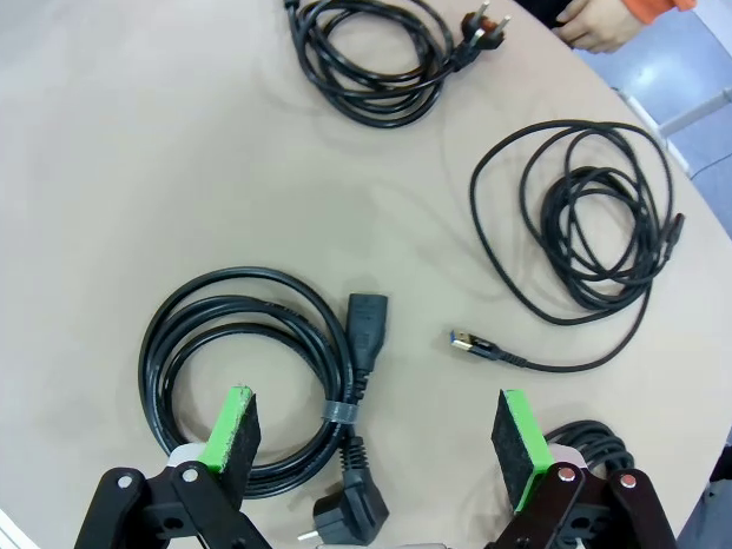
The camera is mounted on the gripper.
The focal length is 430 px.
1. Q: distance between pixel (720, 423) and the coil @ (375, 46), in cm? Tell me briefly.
Straight-line distance, pixel (720, 423) to the coil @ (375, 46): 48.6 cm.
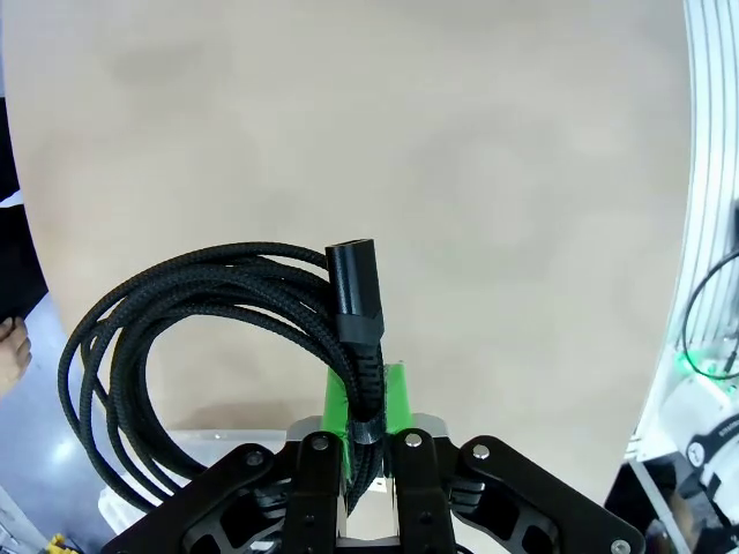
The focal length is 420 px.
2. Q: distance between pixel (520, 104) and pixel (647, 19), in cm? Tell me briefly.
Straight-line distance, pixel (520, 104) to pixel (647, 19): 14.0 cm.
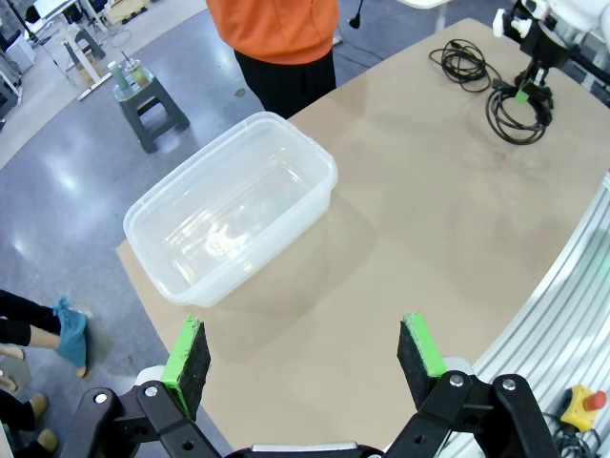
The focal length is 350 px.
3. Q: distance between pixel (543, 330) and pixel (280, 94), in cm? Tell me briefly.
Straight-line distance, pixel (543, 330) to pixel (280, 94): 87.6 cm.
